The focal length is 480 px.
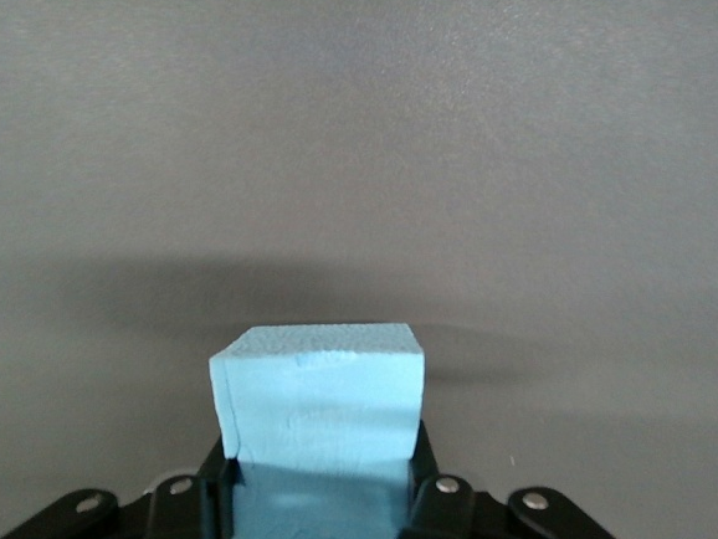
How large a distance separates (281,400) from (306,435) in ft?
0.043

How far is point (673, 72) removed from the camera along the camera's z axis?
18.9 cm

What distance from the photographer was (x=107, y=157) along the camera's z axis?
20.0cm

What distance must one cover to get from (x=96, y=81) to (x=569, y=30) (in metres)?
0.189

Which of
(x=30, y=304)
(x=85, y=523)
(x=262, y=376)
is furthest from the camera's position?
(x=30, y=304)

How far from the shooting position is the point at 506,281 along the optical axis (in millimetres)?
205

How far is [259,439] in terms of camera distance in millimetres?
136

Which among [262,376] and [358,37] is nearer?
[262,376]

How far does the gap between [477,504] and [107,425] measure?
183 mm

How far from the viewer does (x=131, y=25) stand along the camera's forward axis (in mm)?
190

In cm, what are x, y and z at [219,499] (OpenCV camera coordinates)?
(-3.6, 5.9, 12.1)

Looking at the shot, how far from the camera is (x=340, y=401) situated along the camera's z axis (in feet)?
0.460

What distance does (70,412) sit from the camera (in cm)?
22.1

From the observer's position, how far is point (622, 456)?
21.7 centimetres

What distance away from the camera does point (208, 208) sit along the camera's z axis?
0.664 feet

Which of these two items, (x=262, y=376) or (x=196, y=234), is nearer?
(x=262, y=376)

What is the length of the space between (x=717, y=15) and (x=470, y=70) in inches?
3.65

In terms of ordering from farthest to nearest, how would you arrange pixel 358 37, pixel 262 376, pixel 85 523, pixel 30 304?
pixel 30 304 > pixel 358 37 > pixel 262 376 > pixel 85 523

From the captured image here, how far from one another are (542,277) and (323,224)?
95 mm

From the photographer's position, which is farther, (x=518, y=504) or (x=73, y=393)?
(x=73, y=393)

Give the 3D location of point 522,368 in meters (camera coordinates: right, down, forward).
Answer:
(0.071, 0.043, 0.211)

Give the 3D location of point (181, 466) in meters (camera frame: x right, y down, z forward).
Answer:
(-0.085, 0.094, 0.225)
